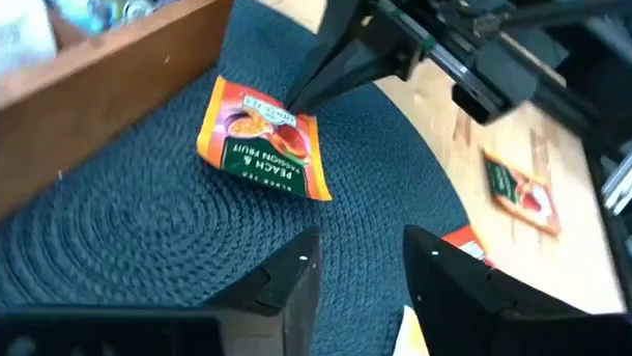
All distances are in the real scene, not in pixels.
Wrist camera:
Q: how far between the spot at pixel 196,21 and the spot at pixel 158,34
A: 2.6 centimetres
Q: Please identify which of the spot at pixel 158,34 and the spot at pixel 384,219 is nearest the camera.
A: the spot at pixel 158,34
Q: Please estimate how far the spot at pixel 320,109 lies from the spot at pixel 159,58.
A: 10.4 centimetres
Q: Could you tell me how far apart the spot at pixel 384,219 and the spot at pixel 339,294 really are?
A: 5.7 centimetres
